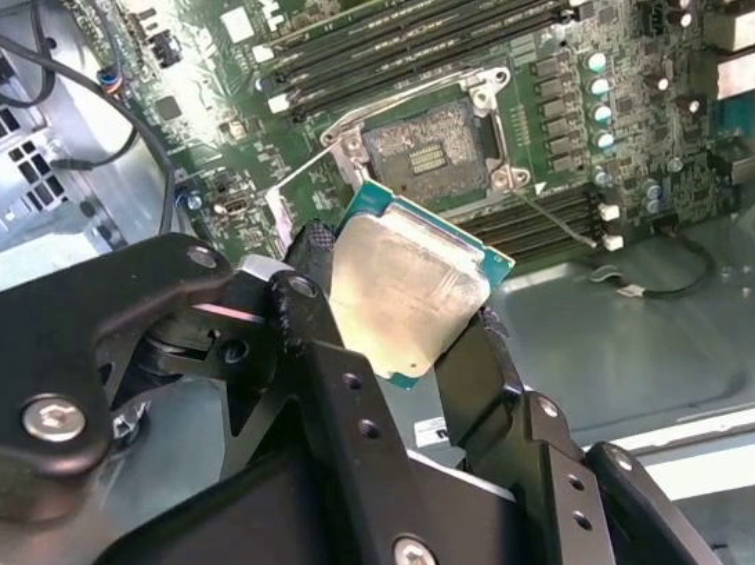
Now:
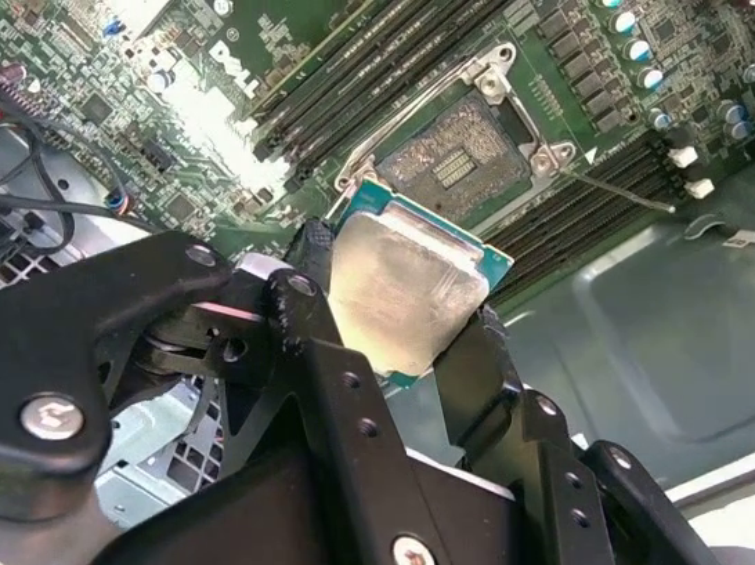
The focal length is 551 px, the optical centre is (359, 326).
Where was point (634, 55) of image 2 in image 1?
[597, 117]
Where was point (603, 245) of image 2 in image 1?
[526, 266]
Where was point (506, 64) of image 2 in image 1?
[499, 85]
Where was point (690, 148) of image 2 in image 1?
[616, 207]
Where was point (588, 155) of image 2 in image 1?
[537, 186]
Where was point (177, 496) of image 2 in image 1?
hidden
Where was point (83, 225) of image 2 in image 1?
[57, 92]
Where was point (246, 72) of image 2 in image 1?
[276, 5]
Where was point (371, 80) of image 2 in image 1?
[384, 56]
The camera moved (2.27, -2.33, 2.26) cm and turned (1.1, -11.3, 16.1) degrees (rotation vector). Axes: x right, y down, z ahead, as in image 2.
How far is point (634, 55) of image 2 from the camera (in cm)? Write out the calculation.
Match in image 1: (597, 117)
Lens distortion: small
Corrected for the turn = (597, 117) rotated by (-1.1, 11.3, -16.1) degrees = (659, 29)
Parallax in y = 29 - 55 = -26 px
Pixels from centre = 29 - 326 = -297 px
Depth = (focal length * move down - pixels from centre * move ahead) / parallax = (551 * (-2.33) - (-297) * 2.26) / (-26) = (-1283.83 - (-671.22)) / (-26) = -612.61 / (-26) = 23.6 cm
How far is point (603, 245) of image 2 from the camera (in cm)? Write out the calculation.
Match in image 1: (526, 266)
Lens distortion: small
Corrected for the turn = (526, 266) rotated by (-1.1, 11.3, -16.1) degrees = (627, 209)
Parallax in y = 209 - 245 = -36 px
Pixels from centre = 209 - 326 = -117 px
Depth = (focal length * move down - pixels from centre * move ahead) / parallax = (551 * (-2.33) - (-117) * 2.26) / (-36) = (-1283.83 - (-264.42)) / (-36) = -1019.41 / (-36) = 28.3 cm
